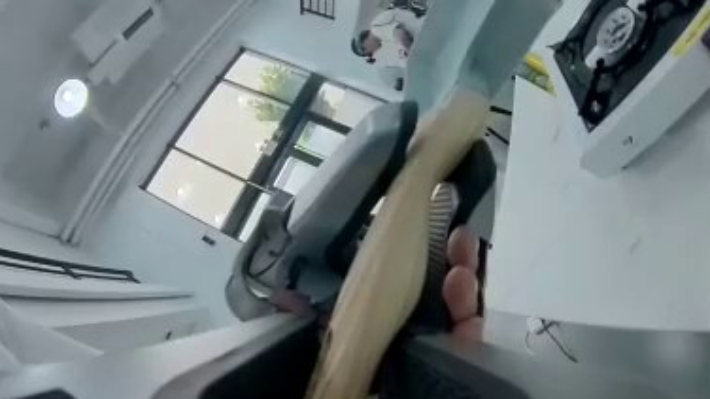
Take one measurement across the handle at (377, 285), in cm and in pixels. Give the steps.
Physical span ≈ 2.4 cm
Endpoints: (348, 275), (416, 299)
Span in pixels = √((416 - 348)² + (299 - 275)²) = 72 px
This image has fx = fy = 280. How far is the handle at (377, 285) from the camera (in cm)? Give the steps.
Depth = focal length · physical span / span in pixels = 280 · 2.4 / 72 = 9.3 cm
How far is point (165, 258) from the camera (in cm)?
371.5
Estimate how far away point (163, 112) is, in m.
4.446
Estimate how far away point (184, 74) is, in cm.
451.4
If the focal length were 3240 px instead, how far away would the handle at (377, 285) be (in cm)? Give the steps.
Depth = focal length · physical span / span in pixels = 3240 · 2.4 / 72 = 108.0 cm
